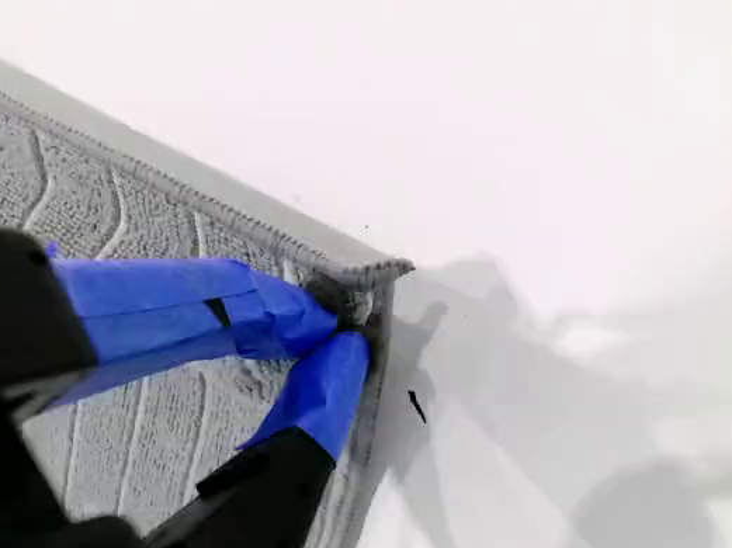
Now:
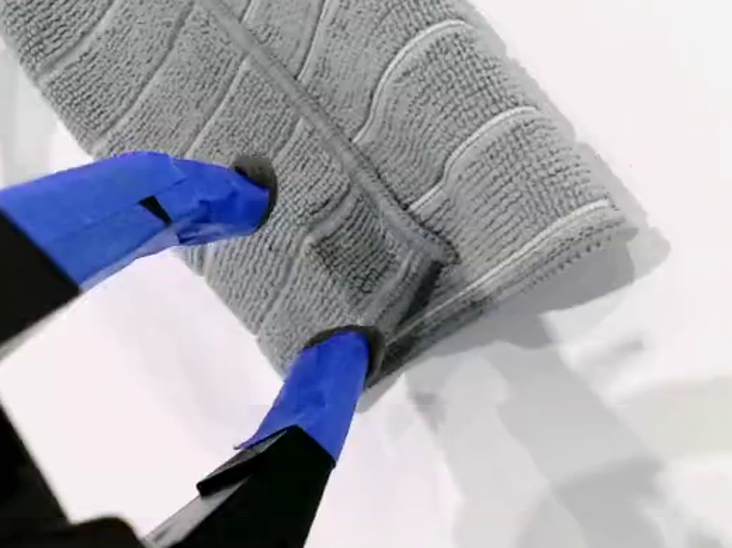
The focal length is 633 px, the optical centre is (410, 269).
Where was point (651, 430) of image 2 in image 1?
out of view
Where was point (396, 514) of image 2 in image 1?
out of view
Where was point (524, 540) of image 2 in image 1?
out of view
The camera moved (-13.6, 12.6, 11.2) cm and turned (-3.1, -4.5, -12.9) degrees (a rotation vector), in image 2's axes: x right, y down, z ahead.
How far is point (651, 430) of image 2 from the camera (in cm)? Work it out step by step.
Match in image 1: out of view, so can't triangulate
Estimated depth ≈ 14.3 cm
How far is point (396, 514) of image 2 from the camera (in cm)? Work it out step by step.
Match in image 1: out of view, so can't triangulate
Estimated depth ≈ 17.9 cm
